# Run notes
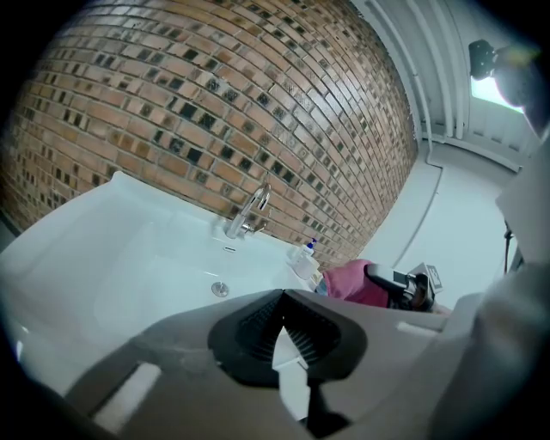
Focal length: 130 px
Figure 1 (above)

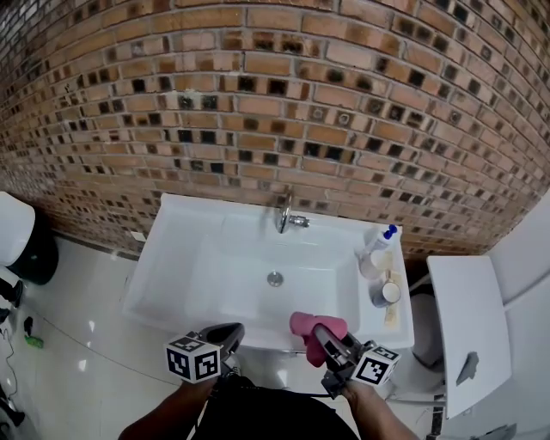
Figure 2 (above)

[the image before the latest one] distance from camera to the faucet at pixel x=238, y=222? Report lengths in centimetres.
48.7 cm.
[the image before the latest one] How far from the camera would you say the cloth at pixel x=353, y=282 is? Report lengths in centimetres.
18.4 cm.
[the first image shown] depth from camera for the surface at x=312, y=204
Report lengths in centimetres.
68.6 cm.
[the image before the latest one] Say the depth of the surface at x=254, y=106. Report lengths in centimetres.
37.2 cm.
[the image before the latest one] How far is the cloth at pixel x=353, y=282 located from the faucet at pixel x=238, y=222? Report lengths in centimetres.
42.0 cm.
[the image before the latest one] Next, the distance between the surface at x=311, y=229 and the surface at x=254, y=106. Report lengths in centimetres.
68.0 cm.
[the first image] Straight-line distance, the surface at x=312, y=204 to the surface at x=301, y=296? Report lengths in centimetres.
64.2 cm.
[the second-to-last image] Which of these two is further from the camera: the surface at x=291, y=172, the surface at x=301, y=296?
The surface at x=291, y=172.
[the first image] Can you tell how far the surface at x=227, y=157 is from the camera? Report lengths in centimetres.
43.0 cm.
